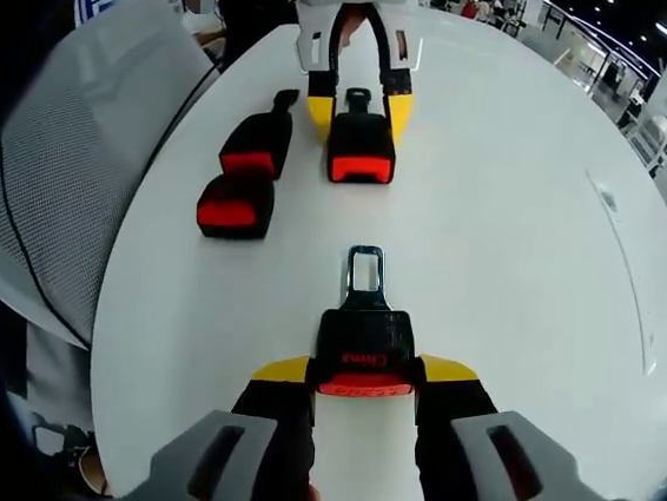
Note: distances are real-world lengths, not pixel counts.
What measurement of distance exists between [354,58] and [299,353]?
0.421 meters

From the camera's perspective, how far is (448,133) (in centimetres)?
22.7

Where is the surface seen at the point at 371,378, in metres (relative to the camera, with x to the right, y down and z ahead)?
(0.017, 0.060, 0.105)

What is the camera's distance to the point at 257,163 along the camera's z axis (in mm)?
171

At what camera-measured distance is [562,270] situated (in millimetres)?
155

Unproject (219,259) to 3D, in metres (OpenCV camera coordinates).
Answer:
(-0.080, 0.006, 0.164)

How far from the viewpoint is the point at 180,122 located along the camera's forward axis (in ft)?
0.862

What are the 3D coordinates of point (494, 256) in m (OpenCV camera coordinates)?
(0.122, 0.004, 0.162)

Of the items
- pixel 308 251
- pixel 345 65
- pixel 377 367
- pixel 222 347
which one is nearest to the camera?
pixel 377 367

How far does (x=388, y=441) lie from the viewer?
4.26 inches

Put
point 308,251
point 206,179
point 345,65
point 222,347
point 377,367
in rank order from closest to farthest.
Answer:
point 377,367 < point 222,347 < point 308,251 < point 206,179 < point 345,65

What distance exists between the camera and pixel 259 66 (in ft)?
1.082

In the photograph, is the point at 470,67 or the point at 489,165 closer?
the point at 489,165

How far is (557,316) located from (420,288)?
129mm

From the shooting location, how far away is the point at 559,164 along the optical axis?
223mm

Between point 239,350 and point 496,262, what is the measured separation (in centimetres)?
18.9

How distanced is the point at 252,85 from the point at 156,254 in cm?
27.1

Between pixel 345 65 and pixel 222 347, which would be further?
pixel 345 65

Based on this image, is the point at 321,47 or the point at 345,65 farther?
the point at 345,65

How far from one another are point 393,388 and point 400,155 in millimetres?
190

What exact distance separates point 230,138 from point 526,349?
27.8cm

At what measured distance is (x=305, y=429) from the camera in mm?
67

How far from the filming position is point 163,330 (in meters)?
0.139
